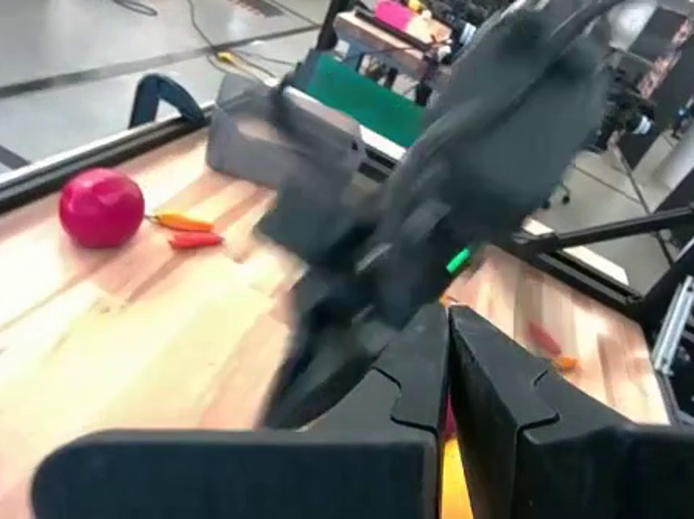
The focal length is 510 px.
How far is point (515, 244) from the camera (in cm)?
79.6
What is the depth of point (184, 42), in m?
3.19
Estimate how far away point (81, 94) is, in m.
2.25
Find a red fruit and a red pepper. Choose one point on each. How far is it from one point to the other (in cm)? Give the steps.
Red fruit: at (101, 202), depth ≈ 42.7 cm
Red pepper: at (189, 240), depth ≈ 50.3 cm
Difference across the image ≈ 5.3 cm
Depth difference = 50.3 - 42.7 = 7.6 cm
Total distance = √(difference across the image² + depth difference²) = √(5.3² + 7.6²) = 9.3 cm
